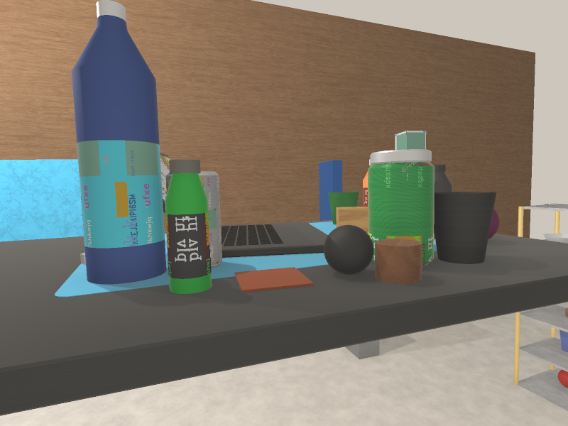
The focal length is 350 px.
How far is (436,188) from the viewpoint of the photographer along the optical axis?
66.7cm

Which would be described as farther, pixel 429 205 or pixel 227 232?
pixel 227 232

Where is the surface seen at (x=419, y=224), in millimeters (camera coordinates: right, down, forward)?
(158, 13, 405)

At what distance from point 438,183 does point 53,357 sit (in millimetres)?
648

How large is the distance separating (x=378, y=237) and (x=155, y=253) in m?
0.266

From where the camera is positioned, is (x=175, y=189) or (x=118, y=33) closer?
(x=175, y=189)

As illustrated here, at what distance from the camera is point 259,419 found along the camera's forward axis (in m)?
1.347

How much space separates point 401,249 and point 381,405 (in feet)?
4.372

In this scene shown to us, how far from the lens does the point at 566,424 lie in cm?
127.1

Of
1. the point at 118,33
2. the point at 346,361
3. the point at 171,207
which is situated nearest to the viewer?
the point at 171,207

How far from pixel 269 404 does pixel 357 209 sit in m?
1.161

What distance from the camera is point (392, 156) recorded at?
1.331ft

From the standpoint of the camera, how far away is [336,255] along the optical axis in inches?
14.63

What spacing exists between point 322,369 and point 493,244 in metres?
1.360

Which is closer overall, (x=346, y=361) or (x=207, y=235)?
(x=207, y=235)

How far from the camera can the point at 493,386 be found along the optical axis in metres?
1.518

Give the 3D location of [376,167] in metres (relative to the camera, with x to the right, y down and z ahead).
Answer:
(0.112, -0.055, 0.419)

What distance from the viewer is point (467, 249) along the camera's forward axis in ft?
1.388

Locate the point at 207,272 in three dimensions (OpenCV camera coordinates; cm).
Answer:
(-7.7, 6.0, 34.9)

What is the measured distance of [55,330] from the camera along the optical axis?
25.8cm

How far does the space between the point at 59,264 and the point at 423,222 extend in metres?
0.493

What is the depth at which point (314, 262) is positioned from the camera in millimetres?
456

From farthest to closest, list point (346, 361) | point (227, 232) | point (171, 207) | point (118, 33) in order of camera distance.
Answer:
point (346, 361) > point (227, 232) > point (118, 33) > point (171, 207)
